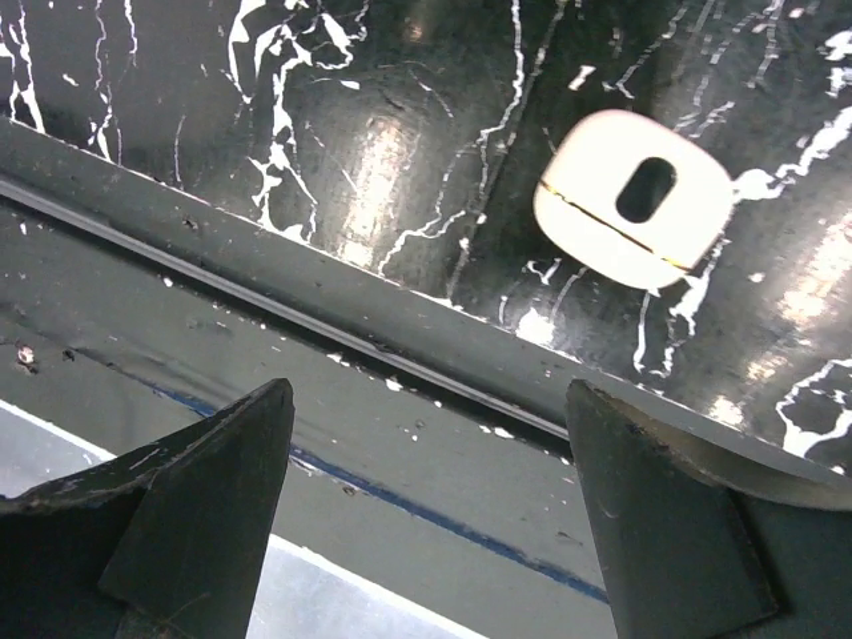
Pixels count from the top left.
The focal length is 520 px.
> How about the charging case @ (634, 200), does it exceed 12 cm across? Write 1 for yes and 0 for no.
0
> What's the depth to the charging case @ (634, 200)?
15.0 cm.
